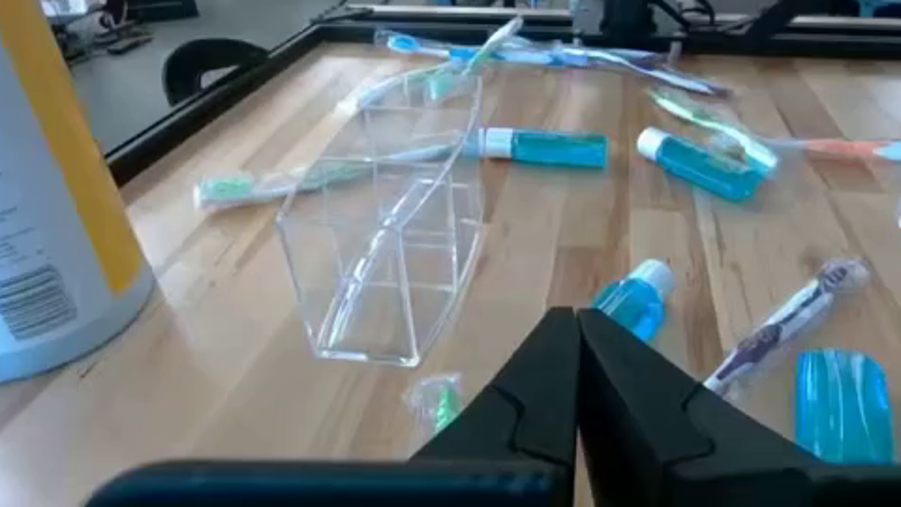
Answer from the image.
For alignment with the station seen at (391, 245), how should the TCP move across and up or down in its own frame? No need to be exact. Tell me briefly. The gripper should go 0.09 meters left and 0.08 meters down.
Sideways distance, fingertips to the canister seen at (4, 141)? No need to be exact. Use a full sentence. To be in line with the canister seen at (4, 141), the fingertips should slide 0.22 meters left.
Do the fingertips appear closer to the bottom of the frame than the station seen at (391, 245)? Yes.
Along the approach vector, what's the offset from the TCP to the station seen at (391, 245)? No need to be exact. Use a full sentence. To be level with the station seen at (391, 245), the gripper must still advance 0.26 meters.
